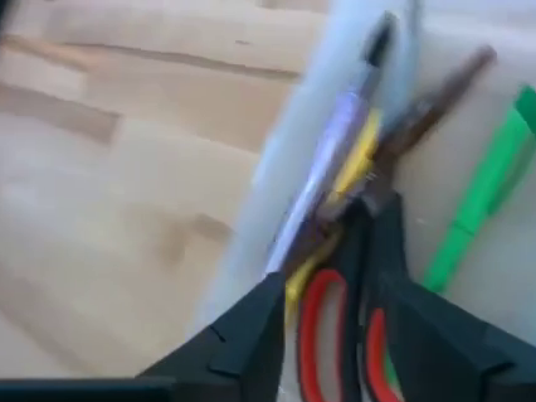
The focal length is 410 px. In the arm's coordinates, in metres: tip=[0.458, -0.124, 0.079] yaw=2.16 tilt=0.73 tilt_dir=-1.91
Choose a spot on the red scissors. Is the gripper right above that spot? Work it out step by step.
Red scissors: at (344, 334)
Going straight down, the gripper lands at: (418, 303)
Error right in the image ≈ -0.026 m
Error up in the image ≈ -0.013 m
Image right, in the arm's axes = (cos(yaw), sin(yaw)) = (cos(2.16), sin(2.16)) = (-0.556, 0.831)
Image up, in the arm's axes = (-sin(yaw), cos(yaw)) = (-0.831, -0.556)
Move = error right × image right + error up × image up = -0.026 × (-0.556, 0.831) + (-0.013) × (-0.831, -0.556) = (0.025, -0.014) m
Target = tip + move = (0.458, -0.124) + (0.025, -0.014) = (0.483, -0.138) m
Length of the move = √(0.025² + (-0.014)²) = 0.029 m
Lined up (within 0.02 m)? 0.029 ≥ 0.02, so no
